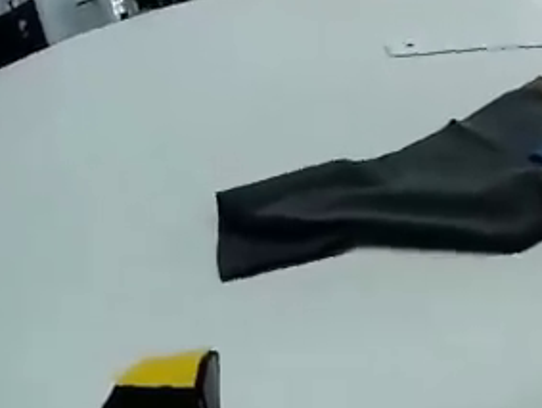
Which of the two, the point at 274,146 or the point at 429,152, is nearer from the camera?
the point at 429,152

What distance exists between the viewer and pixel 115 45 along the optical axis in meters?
0.798

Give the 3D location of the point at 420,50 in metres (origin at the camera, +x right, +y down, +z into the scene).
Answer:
(0.182, -0.196, 0.462)

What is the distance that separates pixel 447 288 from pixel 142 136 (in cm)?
34.9

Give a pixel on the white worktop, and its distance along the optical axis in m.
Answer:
[135,158], 0.400 m

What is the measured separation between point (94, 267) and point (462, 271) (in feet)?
0.866

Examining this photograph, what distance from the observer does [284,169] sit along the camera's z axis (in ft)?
1.081

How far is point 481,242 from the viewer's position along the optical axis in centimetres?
22.8

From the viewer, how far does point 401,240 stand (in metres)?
0.248

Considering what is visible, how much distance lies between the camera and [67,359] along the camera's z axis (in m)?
0.235

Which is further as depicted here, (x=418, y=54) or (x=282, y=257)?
(x=418, y=54)

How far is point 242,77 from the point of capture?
49.5 cm

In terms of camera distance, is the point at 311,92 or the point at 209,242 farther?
the point at 311,92

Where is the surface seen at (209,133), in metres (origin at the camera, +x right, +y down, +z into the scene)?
(-0.063, -0.070, 0.402)

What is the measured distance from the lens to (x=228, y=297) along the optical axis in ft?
0.808

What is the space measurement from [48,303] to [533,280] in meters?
0.340

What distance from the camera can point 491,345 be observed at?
0.586ft

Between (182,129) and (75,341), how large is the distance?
250mm
